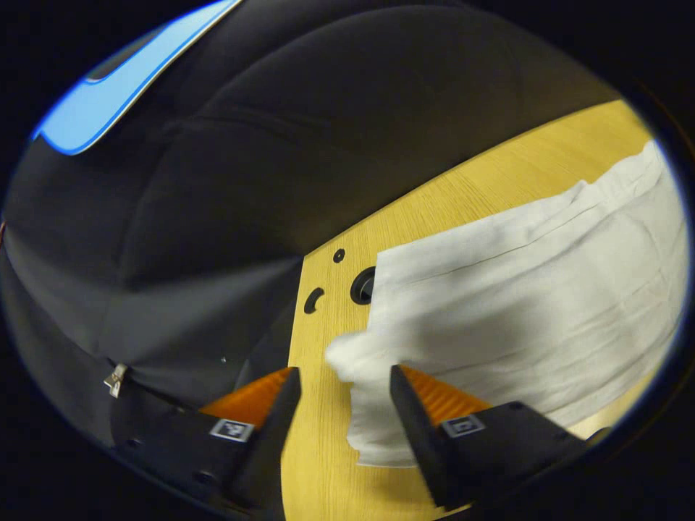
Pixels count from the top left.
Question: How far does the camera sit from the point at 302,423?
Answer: 192 millimetres

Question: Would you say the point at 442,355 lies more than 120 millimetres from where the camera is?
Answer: yes

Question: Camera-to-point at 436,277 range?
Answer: 205 millimetres

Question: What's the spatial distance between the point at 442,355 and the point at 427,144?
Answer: 255 millimetres

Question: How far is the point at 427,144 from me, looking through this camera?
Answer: 235 millimetres

